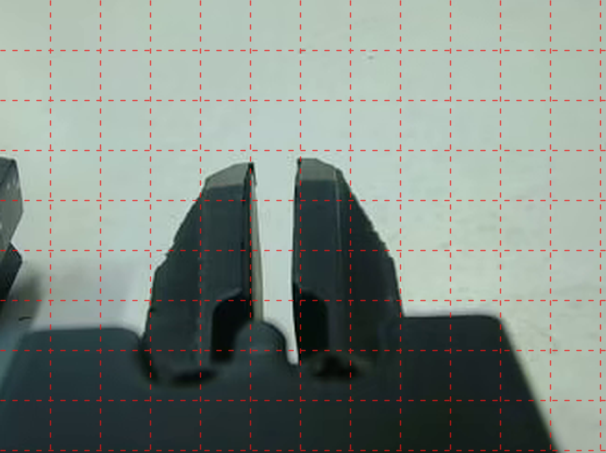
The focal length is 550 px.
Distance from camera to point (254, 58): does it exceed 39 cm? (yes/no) No.
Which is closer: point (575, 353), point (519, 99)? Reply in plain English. Point (575, 353) is closer.
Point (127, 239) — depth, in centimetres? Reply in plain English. I'd estimate 21.6 cm.
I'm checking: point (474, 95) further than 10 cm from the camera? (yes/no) Yes.
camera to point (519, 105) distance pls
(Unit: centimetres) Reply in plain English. Looks like 21.6 cm.
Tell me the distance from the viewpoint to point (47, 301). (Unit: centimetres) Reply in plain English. I'd say 20.1 cm.
